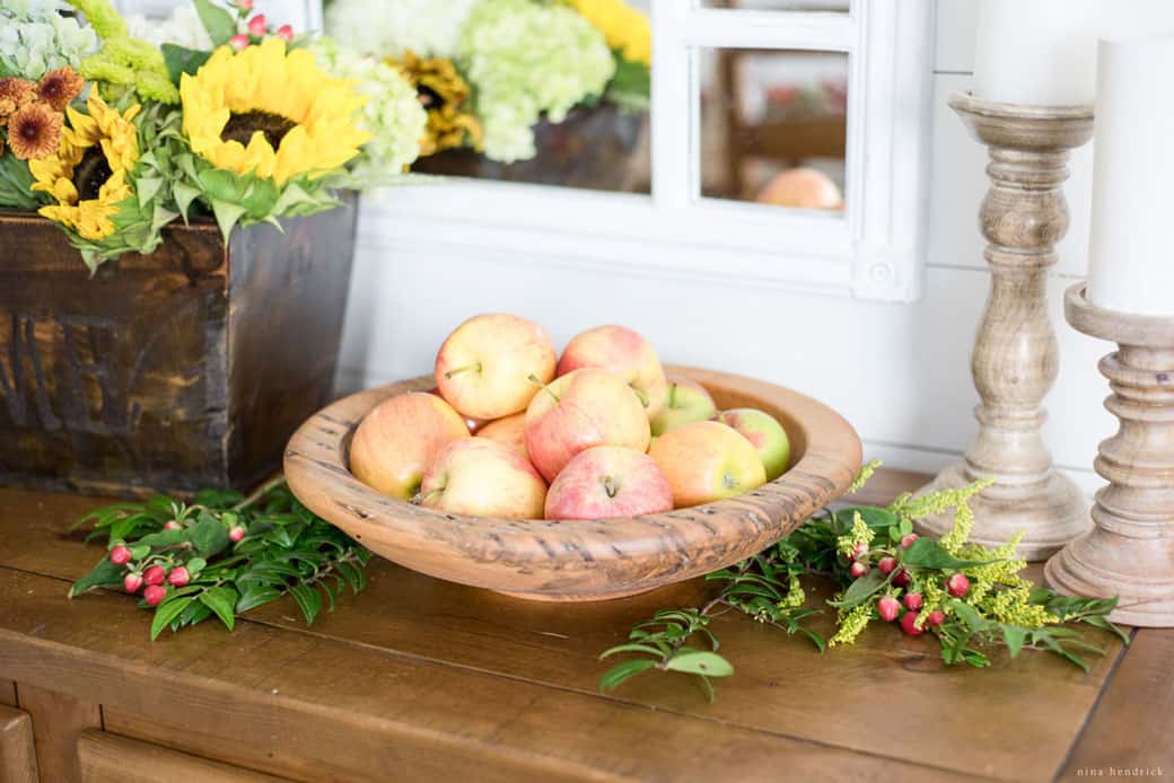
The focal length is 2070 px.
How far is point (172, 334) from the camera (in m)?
1.49
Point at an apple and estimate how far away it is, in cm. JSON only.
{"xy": [609, 486], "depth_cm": 129.0}
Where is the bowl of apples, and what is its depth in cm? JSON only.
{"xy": [567, 464], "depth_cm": 133.6}
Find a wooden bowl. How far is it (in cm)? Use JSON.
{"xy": [577, 540], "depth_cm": 124.3}
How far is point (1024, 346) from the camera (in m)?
1.39
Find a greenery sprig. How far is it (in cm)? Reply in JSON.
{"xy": [877, 589], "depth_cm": 132.3}
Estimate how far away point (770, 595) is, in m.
1.36
